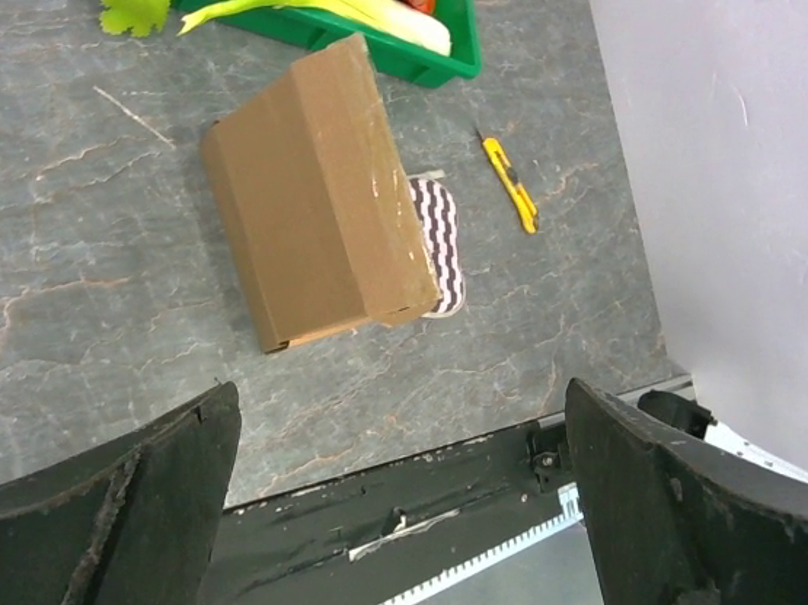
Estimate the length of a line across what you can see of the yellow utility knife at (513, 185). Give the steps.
Real span ≈ 12.9 cm
Edge pixels: (489, 137), (536, 230)
Apparent span = √((536 − 489)² + (230 − 137)²) = 104 px
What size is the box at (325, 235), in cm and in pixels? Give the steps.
Real span ≈ 17.5 cm
Edge pixels: (277, 80), (353, 326)
Apparent span = √((353 − 277)² + (326 − 80)²) = 257 px
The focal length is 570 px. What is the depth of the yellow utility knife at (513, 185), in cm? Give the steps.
Distance from the camera = focal length × real span ÷ apparent span = 570 × 12.9 ÷ 104 = 70.7 cm
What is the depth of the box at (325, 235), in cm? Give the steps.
Distance from the camera = focal length × real span ÷ apparent span = 570 × 17.5 ÷ 257 = 38.8 cm
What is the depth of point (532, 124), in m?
0.763
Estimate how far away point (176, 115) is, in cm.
46.5
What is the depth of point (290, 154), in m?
0.389
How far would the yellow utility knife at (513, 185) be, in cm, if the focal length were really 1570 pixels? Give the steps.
Distance from the camera = focal length × real span ÷ apparent span = 1570 × 12.9 ÷ 104 = 194.7 cm
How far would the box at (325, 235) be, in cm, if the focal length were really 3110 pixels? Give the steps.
Distance from the camera = focal length × real span ÷ apparent span = 3110 × 17.5 ÷ 257 = 211.8 cm
